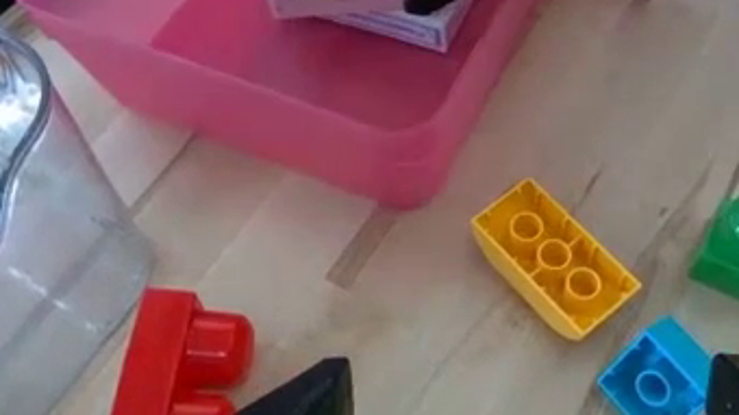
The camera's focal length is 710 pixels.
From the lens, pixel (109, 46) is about 29.3 centimetres away.
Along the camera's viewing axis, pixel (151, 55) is 28.3 centimetres out.
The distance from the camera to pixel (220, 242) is 31.1 centimetres.
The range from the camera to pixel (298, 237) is 30.8 centimetres.
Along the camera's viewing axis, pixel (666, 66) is 33.1 centimetres out.
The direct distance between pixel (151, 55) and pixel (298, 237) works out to 9.0 centimetres.
